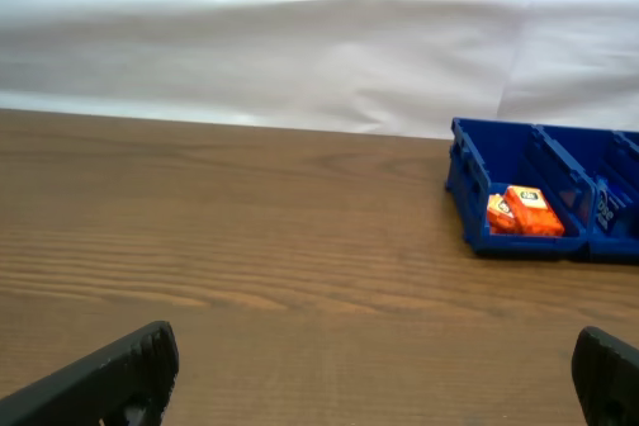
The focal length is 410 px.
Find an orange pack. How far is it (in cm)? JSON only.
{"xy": [540, 223], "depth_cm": 37.7}
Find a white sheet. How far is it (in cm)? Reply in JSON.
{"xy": [317, 50], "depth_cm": 53.6}
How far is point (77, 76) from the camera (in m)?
0.565
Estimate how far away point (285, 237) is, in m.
0.395
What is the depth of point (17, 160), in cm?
47.3
